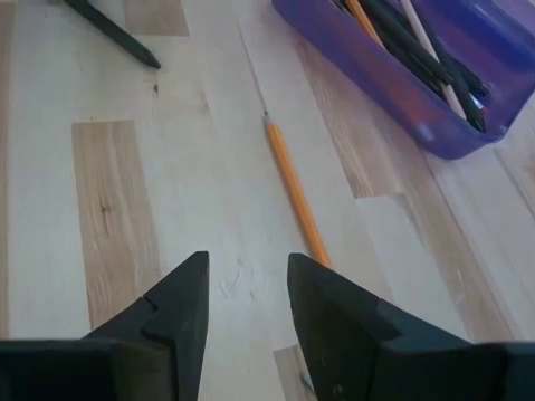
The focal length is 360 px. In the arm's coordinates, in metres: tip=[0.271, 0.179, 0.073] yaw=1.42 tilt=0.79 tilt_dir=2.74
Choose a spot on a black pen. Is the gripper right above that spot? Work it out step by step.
Black pen: pixel (139, 55)
Where the gripper would land: (192, 305)
Gap right in the image ≈ -0.042 m
Gap up in the image ≈ 0.167 m
Image right, in the arm's axes = (cos(yaw), sin(yaw)) = (cos(1.42), sin(1.42)) = (0.150, 0.989)
Image up, in the arm's axes = (-sin(yaw), cos(yaw)) = (-0.989, 0.150)
Move = gap right * image right + gap up * image up = -0.042 * (0.150, 0.989) + 0.167 * (-0.989, 0.150) = (-0.171, -0.016) m
Target = tip + move = (0.271, 0.179) + (-0.171, -0.016) = (0.100, 0.163) m
Length of the move = sqrt((-0.171)^2 + (-0.016)^2) = 0.172 m
Lined up (within 0.02 m)? 0.172 >= 0.02, so no
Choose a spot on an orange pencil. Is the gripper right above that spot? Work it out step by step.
Orange pencil: pixel (312, 236)
Where the gripper would land: (192, 305)
Gap right in the image ≈ 0.074 m
Gap up in the image ≈ 0.044 m
Image right, in the arm's axes = (cos(yaw), sin(yaw)) = (cos(1.42), sin(1.42)) = (0.150, 0.989)
Image up, in the arm's axes = (-sin(yaw), cos(yaw)) = (-0.989, 0.150)
Move = gap right * image right + gap up * image up = 0.074 * (0.150, 0.989) + 0.044 * (-0.989, 0.150) = (-0.032, 0.080) m
Target = tip + move = (0.271, 0.179) + (-0.032, 0.080) = (0.239, 0.259) m
Length of the move = sqrt((-0.032)^2 + 0.080^2) = 0.086 m
Lined up (within 0.02 m)? 0.086 >= 0.02, so no
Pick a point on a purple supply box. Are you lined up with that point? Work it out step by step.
Purple supply box: pixel (498, 34)
Where the gripper would land: (192, 305)
Gap right in the image ≈ 0.263 m
Gap up in the image ≈ 0.236 m
Image right, in the arm's axes = (cos(yaw), sin(yaw)) = (cos(1.42), sin(1.42)) = (0.150, 0.989)
Image up, in the arm's axes = (-sin(yaw), cos(yaw)) = (-0.989, 0.150)
Move = gap right * image right + gap up * image up = 0.263 * (0.150, 0.989) + 0.236 * (-0.989, 0.150) = (-0.194, 0.296) m
Target = tip + move = (0.271, 0.179) + (-0.194, 0.296) = (0.077, 0.475) m
Length of the move = sqrt((-0.194)^2 + 0.296^2) = 0.354 m
Lined up (within 0.02 m)? 0.354 >= 0.02, so no
